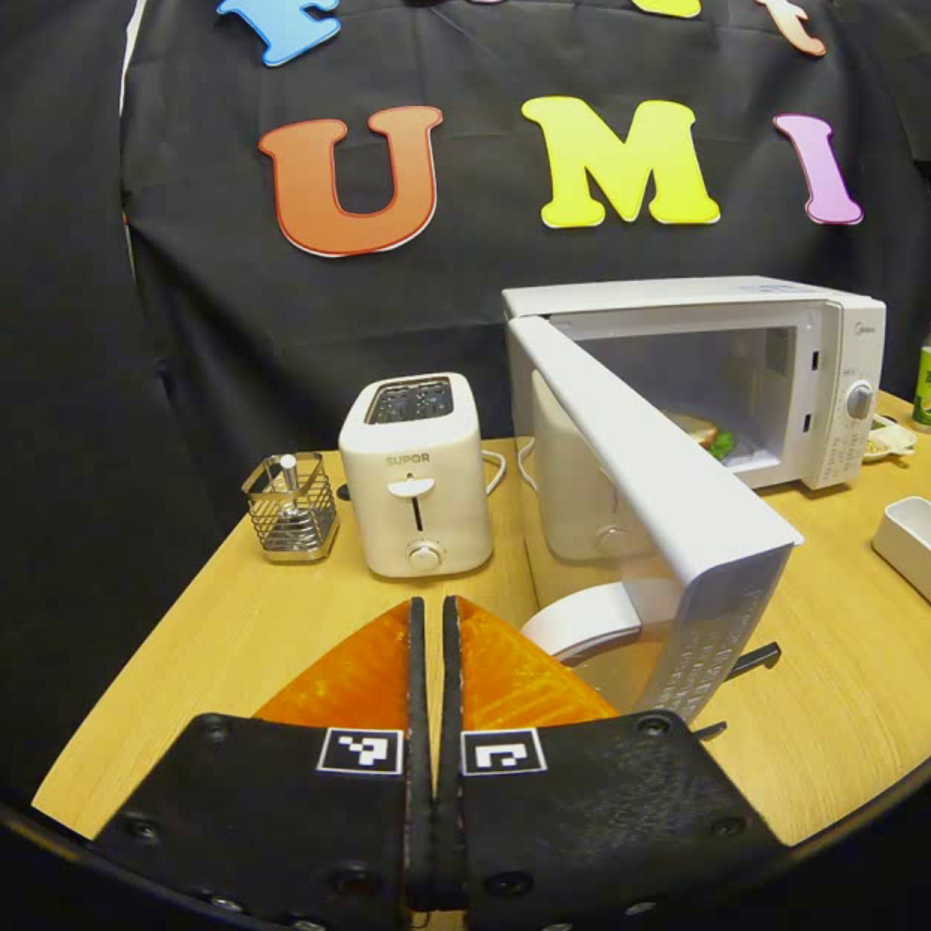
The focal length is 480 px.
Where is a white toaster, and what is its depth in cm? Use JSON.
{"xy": [410, 435], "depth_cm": 36.5}
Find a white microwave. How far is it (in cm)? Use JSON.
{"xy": [747, 353], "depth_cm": 47.9}
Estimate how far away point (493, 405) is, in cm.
77.5
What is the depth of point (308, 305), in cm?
71.0
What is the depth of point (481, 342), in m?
0.751
